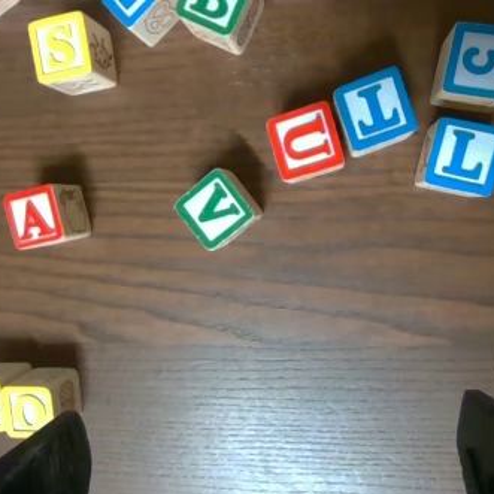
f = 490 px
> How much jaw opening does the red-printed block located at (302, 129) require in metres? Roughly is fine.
0.03 m
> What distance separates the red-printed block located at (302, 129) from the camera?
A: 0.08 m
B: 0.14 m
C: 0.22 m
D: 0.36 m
C
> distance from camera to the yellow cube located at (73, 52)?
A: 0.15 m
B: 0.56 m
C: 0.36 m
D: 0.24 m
D
